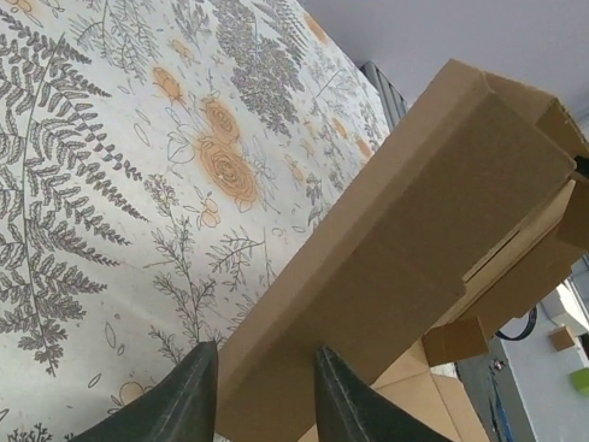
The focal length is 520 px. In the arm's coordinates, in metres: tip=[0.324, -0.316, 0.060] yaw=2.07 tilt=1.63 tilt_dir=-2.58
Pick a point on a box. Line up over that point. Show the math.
Box: at (441, 206)
Spot straight below the gripper: (268, 352)
Gap right in the image: about 0.002 m
Gap up in the image: about 0.012 m
Image right, in the arm's axes = (cos(yaw), sin(yaw)) = (cos(2.07), sin(2.07)) = (-0.479, 0.878)
Image up, in the arm's axes = (-sin(yaw), cos(yaw)) = (-0.878, -0.479)
Move = gap right * image right + gap up * image up = 0.002 * (-0.479, 0.878) + 0.012 * (-0.878, -0.479) = (-0.011, -0.004) m
Goal = tip + move = (0.324, -0.316) + (-0.011, -0.004) = (0.313, -0.320) m
Distance to move = sqrt((-0.011)^2 + (-0.004)^2) = 0.012 m
Already lined up (within 0.02 m)? 0.012 < 0.02, so yes
